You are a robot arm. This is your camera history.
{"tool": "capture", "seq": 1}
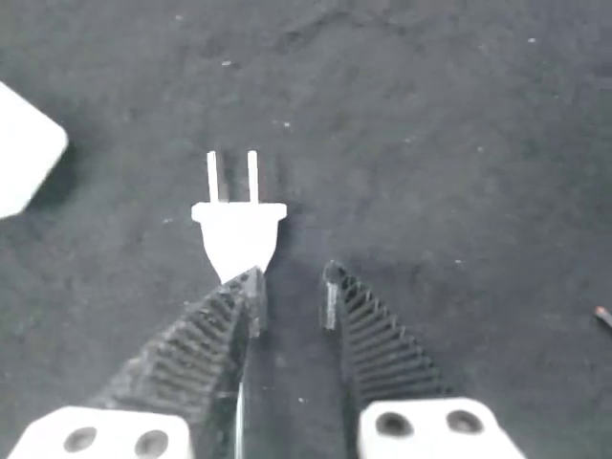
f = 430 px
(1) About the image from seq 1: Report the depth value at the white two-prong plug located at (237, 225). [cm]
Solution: 12.5
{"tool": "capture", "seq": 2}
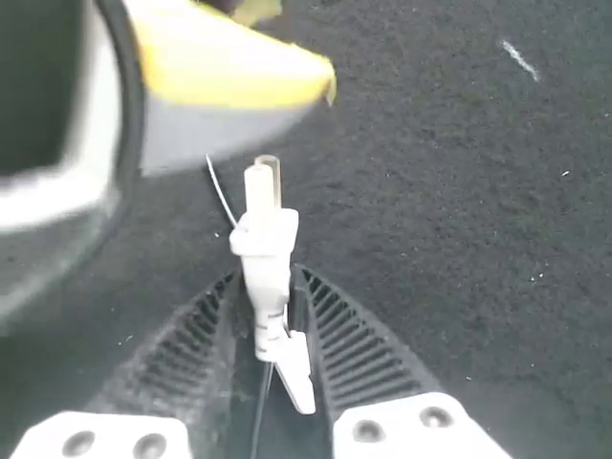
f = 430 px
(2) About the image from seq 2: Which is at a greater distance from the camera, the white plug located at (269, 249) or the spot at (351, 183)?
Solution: spot at (351, 183)
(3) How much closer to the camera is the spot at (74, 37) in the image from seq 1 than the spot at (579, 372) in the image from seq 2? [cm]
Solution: 8.2
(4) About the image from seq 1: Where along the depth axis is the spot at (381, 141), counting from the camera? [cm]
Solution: 13.0
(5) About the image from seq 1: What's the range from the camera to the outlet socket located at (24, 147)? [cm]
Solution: 11.4
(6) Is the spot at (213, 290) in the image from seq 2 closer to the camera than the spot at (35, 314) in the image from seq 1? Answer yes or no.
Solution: yes
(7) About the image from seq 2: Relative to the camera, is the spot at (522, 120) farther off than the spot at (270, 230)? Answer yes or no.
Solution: yes
